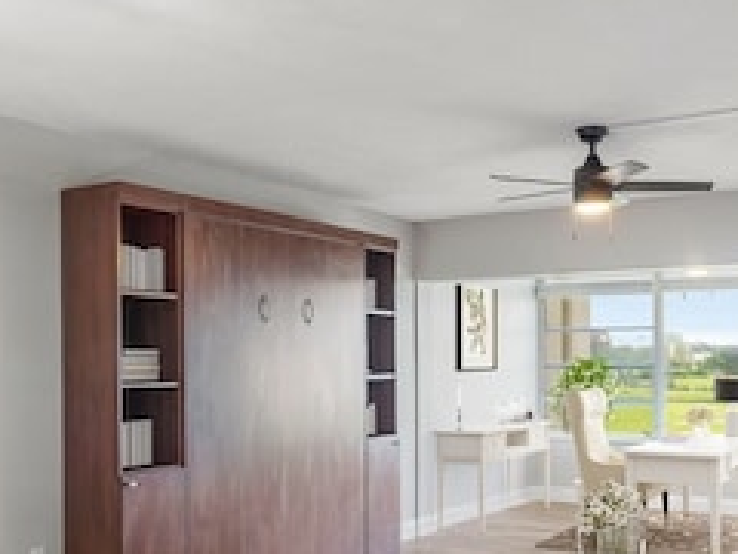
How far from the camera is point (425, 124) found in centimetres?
441

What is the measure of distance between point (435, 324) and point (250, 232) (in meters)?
2.71

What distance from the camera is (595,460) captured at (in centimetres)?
694

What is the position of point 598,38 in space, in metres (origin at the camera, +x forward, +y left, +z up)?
(3.21, -0.81, 0.82)

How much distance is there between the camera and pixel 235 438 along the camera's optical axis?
499 centimetres

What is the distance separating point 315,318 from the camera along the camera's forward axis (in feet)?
18.5

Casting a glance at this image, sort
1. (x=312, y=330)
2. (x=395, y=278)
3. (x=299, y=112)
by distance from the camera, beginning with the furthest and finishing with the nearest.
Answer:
(x=395, y=278)
(x=312, y=330)
(x=299, y=112)

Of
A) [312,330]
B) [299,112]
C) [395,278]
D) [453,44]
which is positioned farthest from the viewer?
[395,278]

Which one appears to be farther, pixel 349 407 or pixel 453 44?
pixel 349 407

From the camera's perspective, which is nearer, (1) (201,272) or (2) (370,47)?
(2) (370,47)

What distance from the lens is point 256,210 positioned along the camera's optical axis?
17.2 ft

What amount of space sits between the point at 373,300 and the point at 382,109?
2.49m

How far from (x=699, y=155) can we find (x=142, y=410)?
10.9 ft

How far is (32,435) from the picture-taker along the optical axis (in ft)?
14.4

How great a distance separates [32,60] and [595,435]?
5088 mm

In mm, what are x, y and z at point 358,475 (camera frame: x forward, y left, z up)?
(5858, 61, -1315)

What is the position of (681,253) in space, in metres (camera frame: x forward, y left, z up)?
(6.17, -2.17, 0.15)

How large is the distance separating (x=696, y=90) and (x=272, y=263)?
8.37 feet

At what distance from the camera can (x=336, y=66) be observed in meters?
3.57

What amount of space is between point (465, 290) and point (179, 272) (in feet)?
12.2

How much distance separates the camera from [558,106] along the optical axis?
406 cm

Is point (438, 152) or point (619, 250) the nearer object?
point (438, 152)

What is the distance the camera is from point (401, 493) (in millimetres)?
6901
